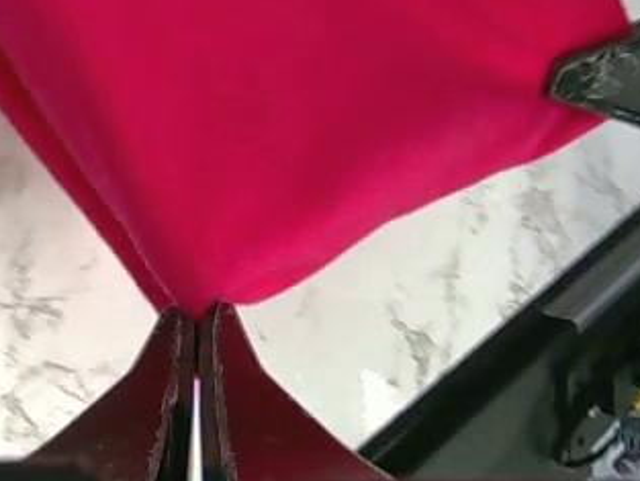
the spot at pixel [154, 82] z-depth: 0.20 meters
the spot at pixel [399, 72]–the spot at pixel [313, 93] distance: 0.03 meters
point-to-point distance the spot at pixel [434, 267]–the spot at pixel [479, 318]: 0.05 meters
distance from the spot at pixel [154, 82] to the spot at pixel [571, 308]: 0.32 meters
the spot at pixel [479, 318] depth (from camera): 0.39 meters
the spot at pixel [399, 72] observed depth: 0.24 meters
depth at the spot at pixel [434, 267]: 0.35 meters
